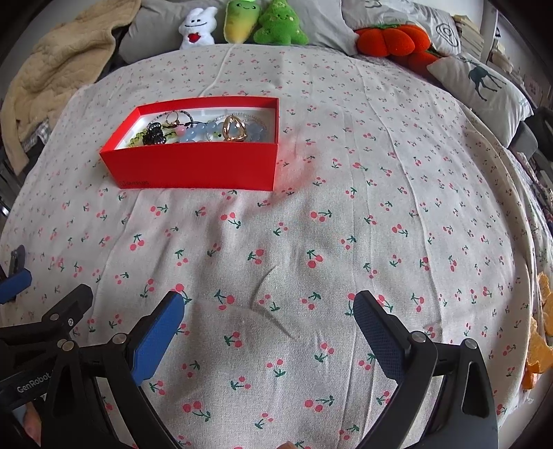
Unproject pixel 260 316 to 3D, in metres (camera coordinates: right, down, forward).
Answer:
(-0.007, 0.056, 0.136)

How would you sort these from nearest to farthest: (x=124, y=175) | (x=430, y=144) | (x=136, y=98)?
(x=124, y=175)
(x=430, y=144)
(x=136, y=98)

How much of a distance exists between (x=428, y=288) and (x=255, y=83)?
0.401 meters

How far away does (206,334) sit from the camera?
128 millimetres

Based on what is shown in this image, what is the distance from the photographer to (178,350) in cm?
12.1

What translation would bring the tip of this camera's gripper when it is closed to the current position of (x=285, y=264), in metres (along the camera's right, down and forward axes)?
(0.010, -0.013, 0.033)

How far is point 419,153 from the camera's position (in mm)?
243

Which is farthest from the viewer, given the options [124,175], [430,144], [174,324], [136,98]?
[136,98]

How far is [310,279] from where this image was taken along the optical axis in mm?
154

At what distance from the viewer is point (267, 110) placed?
211 millimetres

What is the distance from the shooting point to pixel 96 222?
177 mm

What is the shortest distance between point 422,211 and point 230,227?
204 mm

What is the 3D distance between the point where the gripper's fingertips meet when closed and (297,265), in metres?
0.039

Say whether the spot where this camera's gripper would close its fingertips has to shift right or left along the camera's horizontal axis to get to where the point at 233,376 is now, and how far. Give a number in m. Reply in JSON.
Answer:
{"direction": "left", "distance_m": 0.025}

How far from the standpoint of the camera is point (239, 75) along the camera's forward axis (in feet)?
1.099

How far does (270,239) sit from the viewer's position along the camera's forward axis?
175 millimetres

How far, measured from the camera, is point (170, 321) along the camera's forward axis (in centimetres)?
8.9

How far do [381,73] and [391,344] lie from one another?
572 millimetres

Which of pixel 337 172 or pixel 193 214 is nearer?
pixel 193 214

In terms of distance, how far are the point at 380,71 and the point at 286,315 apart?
0.574 m

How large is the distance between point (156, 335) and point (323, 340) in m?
0.102

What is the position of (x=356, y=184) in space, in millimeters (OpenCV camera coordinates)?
(87, -50, 202)

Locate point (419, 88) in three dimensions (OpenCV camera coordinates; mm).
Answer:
(353, -345, 321)

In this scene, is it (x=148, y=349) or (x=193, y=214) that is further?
(x=193, y=214)

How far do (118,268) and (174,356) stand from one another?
0.094 m

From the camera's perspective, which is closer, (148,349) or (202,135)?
(148,349)

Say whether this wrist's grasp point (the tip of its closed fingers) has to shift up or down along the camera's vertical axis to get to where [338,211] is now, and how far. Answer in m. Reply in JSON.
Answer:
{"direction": "up", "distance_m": 0.057}
